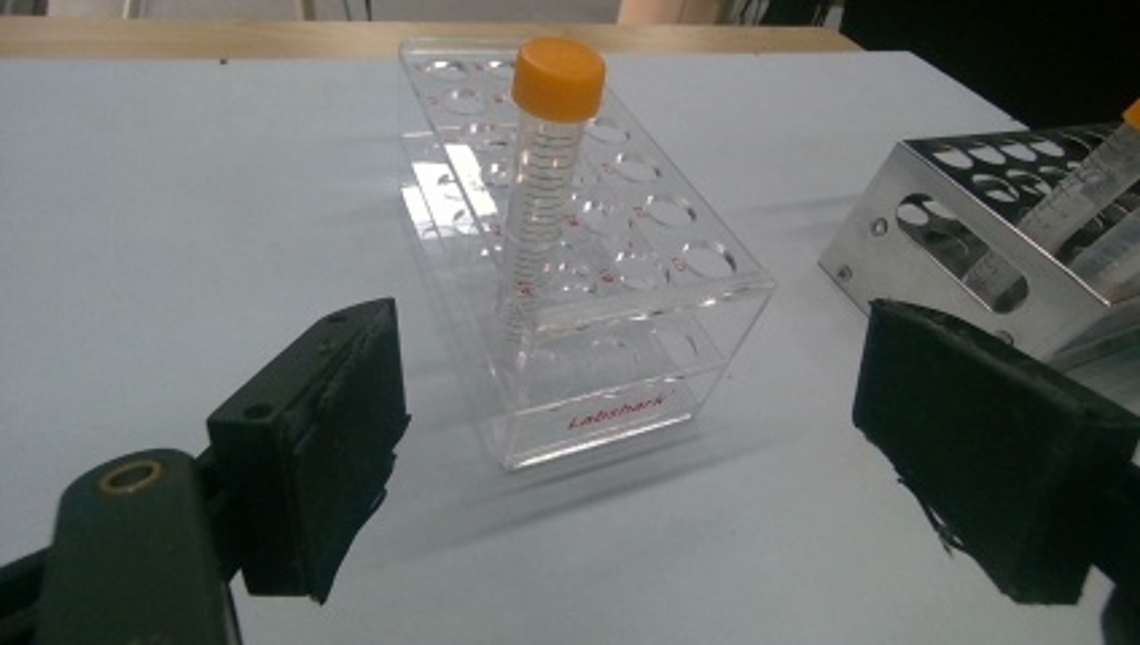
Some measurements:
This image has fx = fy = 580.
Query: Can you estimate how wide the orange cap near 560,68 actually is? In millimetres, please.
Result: 19 mm.
